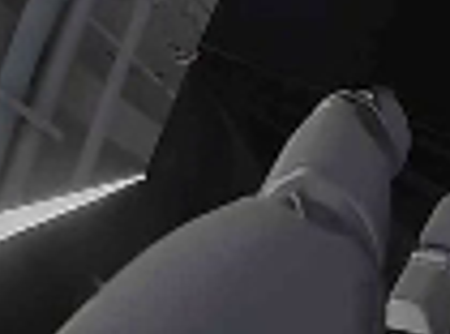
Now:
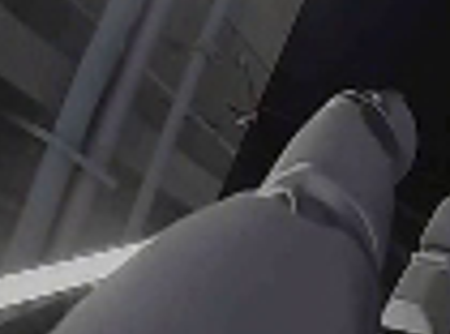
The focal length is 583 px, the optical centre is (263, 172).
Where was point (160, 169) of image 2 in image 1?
[106, 119]
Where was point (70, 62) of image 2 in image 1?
[13, 12]
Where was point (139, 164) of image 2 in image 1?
[84, 115]
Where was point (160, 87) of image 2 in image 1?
[104, 36]
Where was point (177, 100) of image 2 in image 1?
[122, 49]
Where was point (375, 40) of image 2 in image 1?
out of view
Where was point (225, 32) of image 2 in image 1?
out of view
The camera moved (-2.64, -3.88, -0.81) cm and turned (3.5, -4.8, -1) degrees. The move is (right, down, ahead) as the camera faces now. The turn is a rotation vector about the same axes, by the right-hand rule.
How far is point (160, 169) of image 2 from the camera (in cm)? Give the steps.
In image 1: (106, 119)
Lens distortion: too large to triangulate
Estimated depth ≈ 313.2 cm
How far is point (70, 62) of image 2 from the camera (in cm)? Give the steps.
In image 1: (13, 12)
Lens distortion: too large to triangulate
Estimated depth ≈ 260.5 cm
